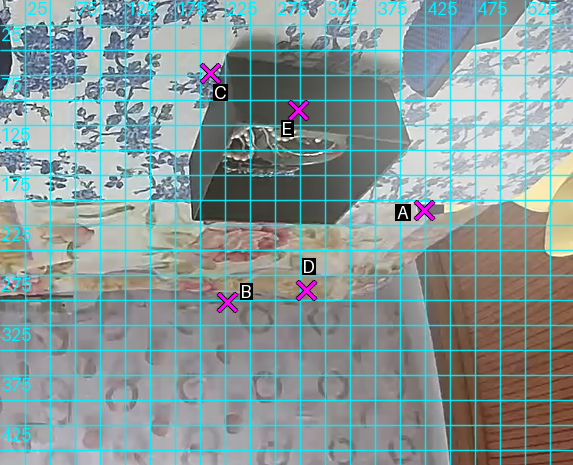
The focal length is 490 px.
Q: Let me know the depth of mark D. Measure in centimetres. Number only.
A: 157.2
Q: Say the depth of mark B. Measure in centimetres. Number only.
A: 225.4
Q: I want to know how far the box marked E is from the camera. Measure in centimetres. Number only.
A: 29.7
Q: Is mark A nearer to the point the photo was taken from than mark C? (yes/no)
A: no
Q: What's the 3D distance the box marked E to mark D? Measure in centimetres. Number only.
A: 130.3
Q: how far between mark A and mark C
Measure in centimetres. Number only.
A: 66.1
